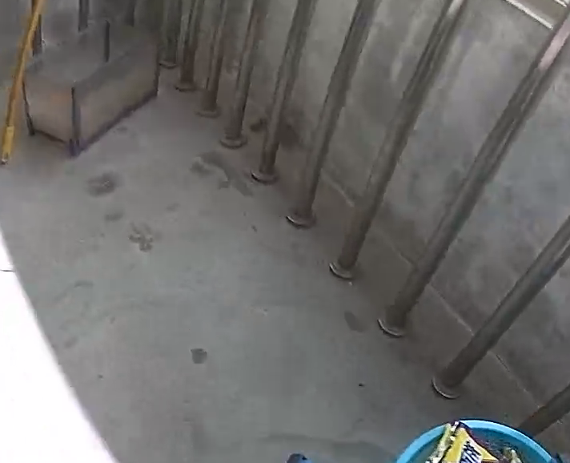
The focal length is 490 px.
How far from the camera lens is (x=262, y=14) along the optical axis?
0.949 meters

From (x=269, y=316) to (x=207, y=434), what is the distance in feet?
0.744

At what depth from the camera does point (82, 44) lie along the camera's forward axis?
1.115 meters

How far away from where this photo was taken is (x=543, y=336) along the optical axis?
68.0cm

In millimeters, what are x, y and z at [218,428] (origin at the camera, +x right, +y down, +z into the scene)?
(-102, 266, 648)

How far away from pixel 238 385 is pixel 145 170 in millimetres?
526

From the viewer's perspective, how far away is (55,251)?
83.2 centimetres

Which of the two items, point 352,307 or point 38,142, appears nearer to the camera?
point 352,307

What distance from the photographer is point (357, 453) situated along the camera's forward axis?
64.3 cm

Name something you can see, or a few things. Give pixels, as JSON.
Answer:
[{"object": "yellow pole", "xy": [38, 5]}]

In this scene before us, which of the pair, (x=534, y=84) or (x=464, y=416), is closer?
(x=534, y=84)

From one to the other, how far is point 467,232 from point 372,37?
14.82 inches

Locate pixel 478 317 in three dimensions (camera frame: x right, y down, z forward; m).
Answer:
(0.335, 0.146, 0.800)

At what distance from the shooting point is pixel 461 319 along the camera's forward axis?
83.1 cm

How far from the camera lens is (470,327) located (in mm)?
821

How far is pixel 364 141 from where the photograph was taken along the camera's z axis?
0.894m

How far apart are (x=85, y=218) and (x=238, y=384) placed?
0.452 metres

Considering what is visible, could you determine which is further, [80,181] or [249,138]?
[249,138]
